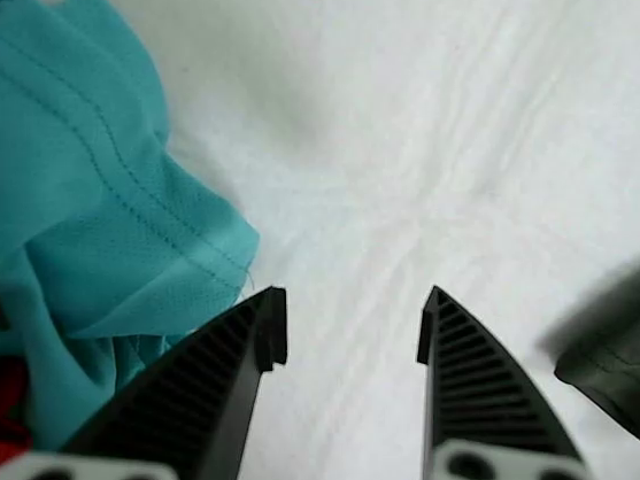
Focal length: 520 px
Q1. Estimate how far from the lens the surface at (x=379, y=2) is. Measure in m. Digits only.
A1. 0.139

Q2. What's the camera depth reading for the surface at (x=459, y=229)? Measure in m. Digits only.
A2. 0.168

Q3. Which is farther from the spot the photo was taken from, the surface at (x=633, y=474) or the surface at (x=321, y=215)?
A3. surface at (x=633, y=474)

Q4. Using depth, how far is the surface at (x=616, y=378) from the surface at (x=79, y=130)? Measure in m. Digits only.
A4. 0.189

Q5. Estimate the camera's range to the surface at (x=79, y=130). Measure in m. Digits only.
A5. 0.112

